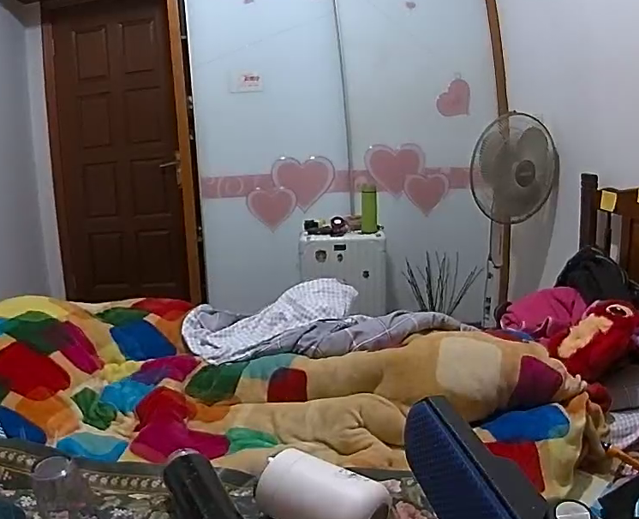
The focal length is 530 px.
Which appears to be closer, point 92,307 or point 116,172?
point 92,307

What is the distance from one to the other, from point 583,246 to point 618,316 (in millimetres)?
655

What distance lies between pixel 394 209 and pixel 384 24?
0.85m

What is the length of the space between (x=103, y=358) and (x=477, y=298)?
1816mm

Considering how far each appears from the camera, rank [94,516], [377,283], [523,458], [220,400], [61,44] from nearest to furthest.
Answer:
[94,516] → [523,458] → [220,400] → [377,283] → [61,44]

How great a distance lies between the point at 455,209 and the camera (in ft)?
8.04

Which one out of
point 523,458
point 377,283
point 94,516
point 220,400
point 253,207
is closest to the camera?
point 94,516

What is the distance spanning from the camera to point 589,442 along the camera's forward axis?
902 millimetres

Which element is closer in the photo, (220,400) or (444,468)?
(444,468)

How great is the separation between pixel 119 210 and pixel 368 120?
5.043 feet

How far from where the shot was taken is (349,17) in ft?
7.41

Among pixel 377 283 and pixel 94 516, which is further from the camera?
pixel 377 283

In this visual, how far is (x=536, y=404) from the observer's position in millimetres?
905

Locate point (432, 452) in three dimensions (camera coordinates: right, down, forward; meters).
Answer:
(0.030, 0.046, 0.122)

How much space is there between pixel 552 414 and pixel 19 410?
0.96 m

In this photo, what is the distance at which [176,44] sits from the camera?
2.20 meters

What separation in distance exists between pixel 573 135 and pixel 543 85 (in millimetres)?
300

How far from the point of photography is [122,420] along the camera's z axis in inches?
37.87

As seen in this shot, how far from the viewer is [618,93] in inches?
57.90

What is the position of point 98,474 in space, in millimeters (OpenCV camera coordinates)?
(-335, 349, 741)

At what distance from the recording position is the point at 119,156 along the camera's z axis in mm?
2851

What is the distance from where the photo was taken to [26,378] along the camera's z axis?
2.939ft

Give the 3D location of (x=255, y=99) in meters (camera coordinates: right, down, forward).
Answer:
(-0.267, -0.717, 2.303)
